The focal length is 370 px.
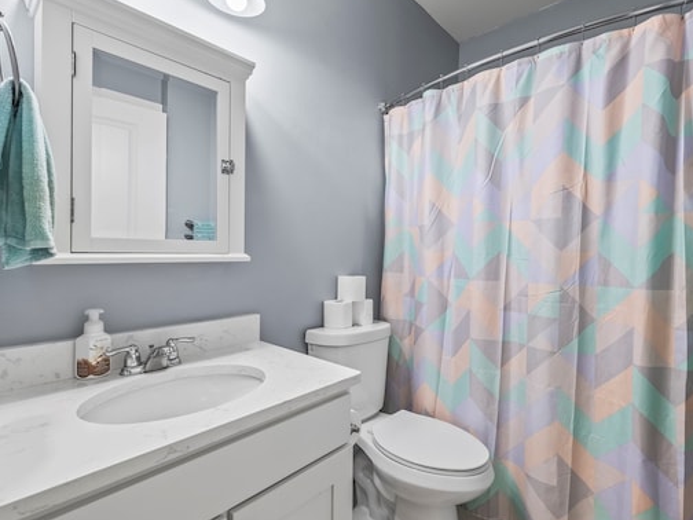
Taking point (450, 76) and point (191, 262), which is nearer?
point (191, 262)

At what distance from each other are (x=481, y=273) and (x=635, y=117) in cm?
71

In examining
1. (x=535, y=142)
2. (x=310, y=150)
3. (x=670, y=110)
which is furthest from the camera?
(x=310, y=150)

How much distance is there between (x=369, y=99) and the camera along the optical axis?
1.80 meters

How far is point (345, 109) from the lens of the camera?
66.4 inches

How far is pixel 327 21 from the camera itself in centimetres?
160

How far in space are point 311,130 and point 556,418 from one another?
56.3 inches

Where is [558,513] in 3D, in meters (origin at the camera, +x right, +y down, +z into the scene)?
(0.73, 0.86, 1.21)

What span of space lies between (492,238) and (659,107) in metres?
0.65

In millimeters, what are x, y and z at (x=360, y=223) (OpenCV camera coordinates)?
(76, -178, 1777)

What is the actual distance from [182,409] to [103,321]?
320 mm

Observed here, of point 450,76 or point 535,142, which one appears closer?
point 535,142

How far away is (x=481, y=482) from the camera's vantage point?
114 centimetres

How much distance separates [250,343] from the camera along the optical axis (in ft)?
4.37

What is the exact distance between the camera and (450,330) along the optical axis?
1.54m

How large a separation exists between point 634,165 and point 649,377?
0.65 metres

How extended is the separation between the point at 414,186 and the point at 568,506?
1.36 meters

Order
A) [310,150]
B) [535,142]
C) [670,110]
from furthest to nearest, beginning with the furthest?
[310,150] → [535,142] → [670,110]

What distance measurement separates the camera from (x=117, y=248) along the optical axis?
1.03 metres

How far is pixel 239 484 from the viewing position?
781 mm

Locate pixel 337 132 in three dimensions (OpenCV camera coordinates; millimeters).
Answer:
(-34, -574, 1651)

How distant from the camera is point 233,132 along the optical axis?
1249 mm
